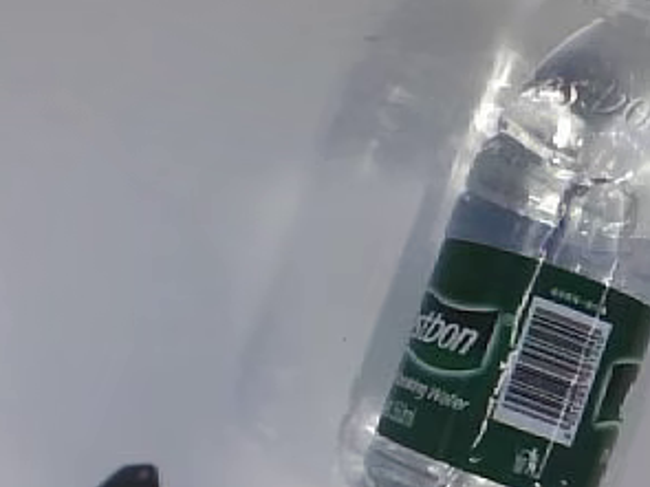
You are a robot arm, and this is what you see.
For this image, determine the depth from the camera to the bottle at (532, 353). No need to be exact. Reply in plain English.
The distance between the lens and the bottle at (532, 353) is 25 cm.

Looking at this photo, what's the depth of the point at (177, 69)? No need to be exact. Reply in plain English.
From the viewpoint of this photo, the point at (177, 69) is 31 cm away.

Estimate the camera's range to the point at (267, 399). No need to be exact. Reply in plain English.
The point at (267, 399) lies at roughly 31 cm from the camera.

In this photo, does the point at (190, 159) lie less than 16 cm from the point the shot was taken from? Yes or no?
no

